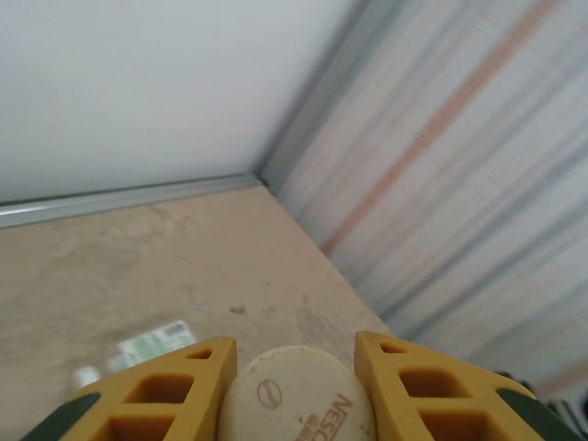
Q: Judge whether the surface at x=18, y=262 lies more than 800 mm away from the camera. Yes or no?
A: no
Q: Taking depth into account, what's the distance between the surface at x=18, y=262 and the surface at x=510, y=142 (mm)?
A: 842
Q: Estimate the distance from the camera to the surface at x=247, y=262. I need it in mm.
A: 727
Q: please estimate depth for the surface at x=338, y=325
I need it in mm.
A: 735
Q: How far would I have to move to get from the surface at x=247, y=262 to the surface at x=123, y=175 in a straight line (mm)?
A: 310
